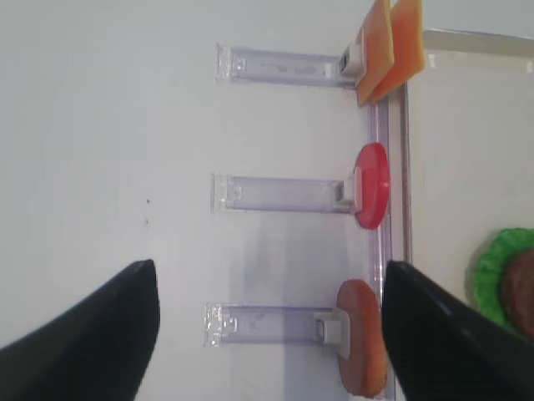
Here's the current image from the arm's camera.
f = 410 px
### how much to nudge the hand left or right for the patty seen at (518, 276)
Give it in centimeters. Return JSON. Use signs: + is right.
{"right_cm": 24.0}

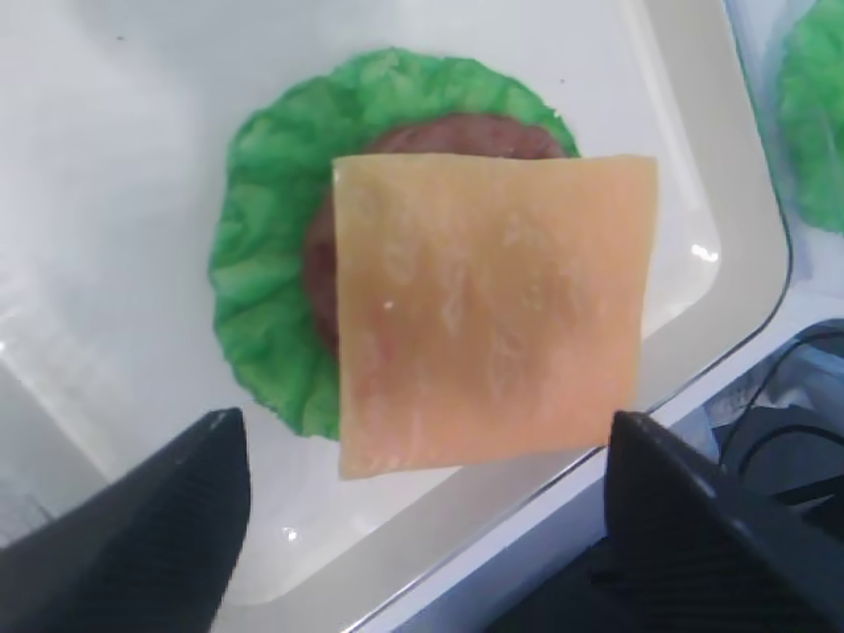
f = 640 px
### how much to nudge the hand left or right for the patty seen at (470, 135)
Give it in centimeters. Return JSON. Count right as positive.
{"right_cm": 1.1}

